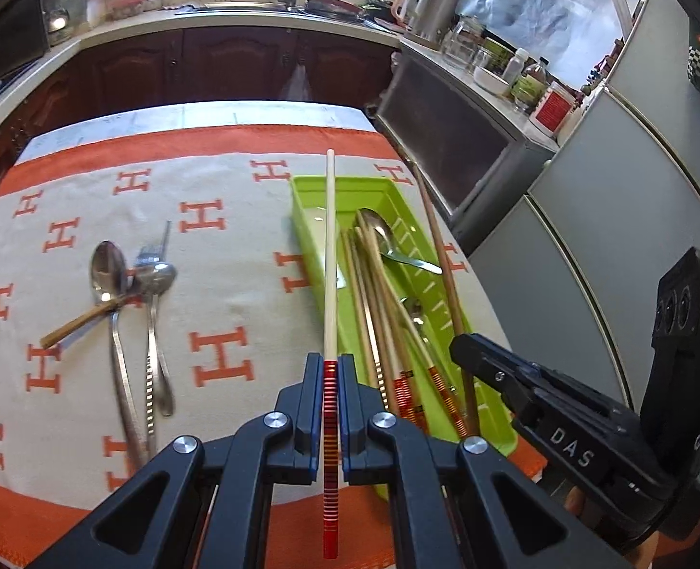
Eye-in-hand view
**From the camera, how far is the point at (x=495, y=416)?**
The point at (x=495, y=416) sits about 8.3 inches away.

**Tell me the distance from the viewpoint to the point at (x=276, y=308).**
Maybe 9.6 inches.

**Find the depth of the point at (x=519, y=148).**
21.3 inches or so.

**What's the camera depth reading for the point at (x=114, y=193)?**
The point at (x=114, y=193) sits about 9.8 inches away.

**Can you measure the point at (x=114, y=193) to the point at (x=105, y=428)?**
Close to 10.0 inches.

**Next: the point at (x=105, y=428) or the point at (x=362, y=59), which is closer to the camera?**
The point at (x=105, y=428) is closer to the camera.

